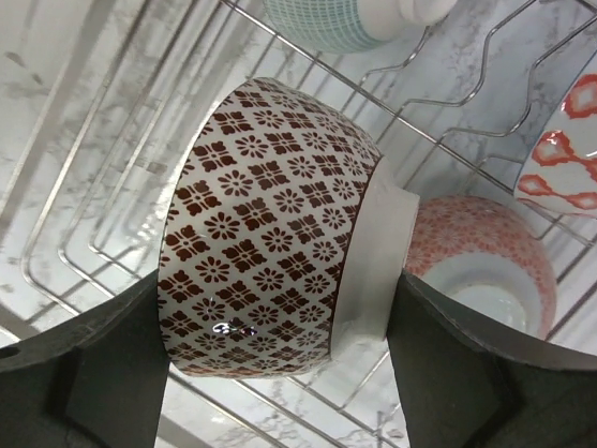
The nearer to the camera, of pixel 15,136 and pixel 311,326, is pixel 311,326.
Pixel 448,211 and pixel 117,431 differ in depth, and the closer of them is pixel 117,431.
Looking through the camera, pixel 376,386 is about 0.328 meters away.
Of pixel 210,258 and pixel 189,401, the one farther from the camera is pixel 189,401.
